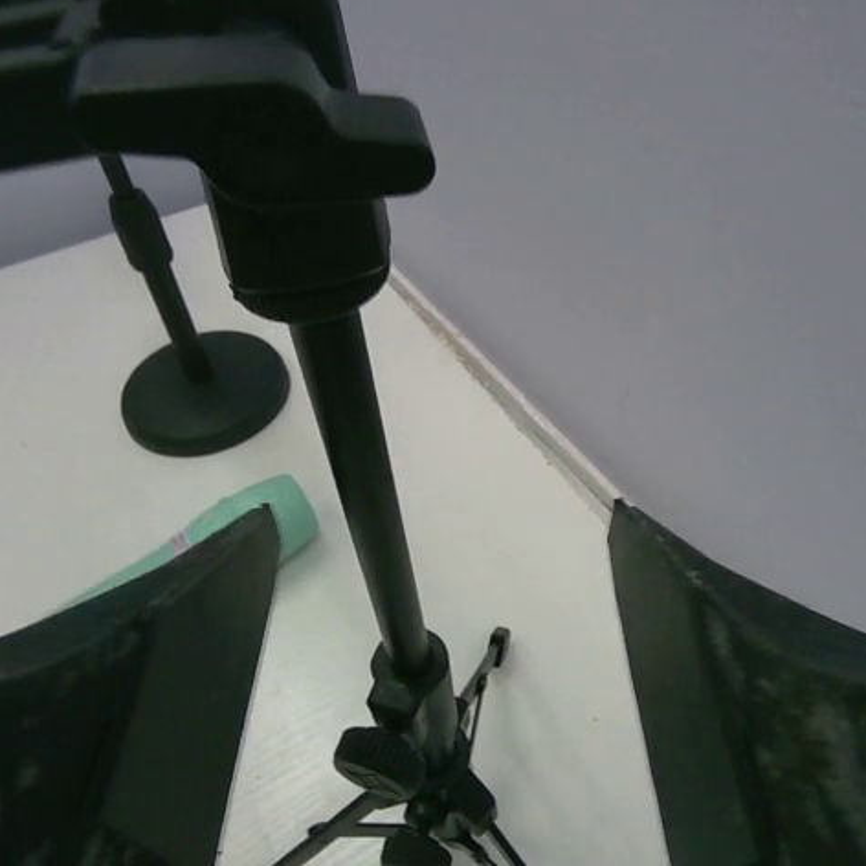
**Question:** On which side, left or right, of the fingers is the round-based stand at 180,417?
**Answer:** left

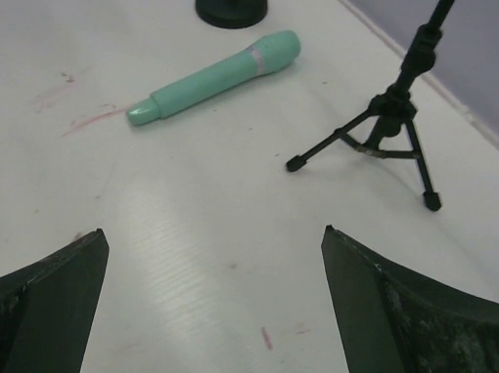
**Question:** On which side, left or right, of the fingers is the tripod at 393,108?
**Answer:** right

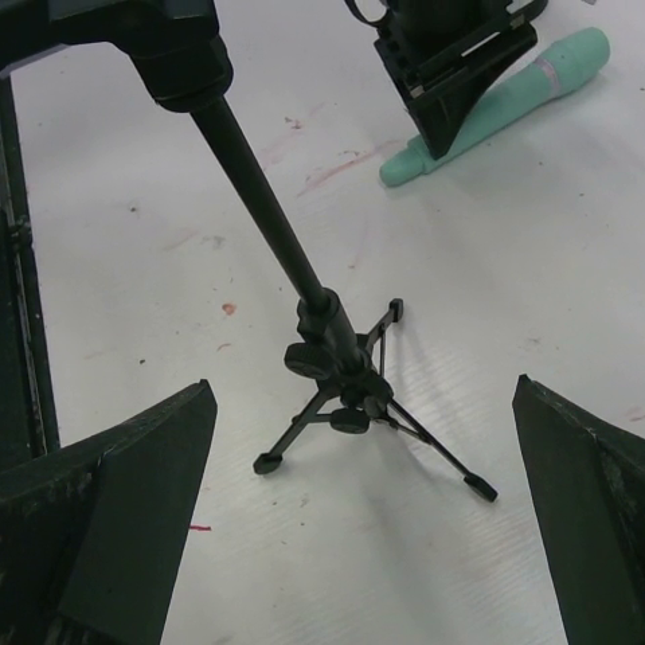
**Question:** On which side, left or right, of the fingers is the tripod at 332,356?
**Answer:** left

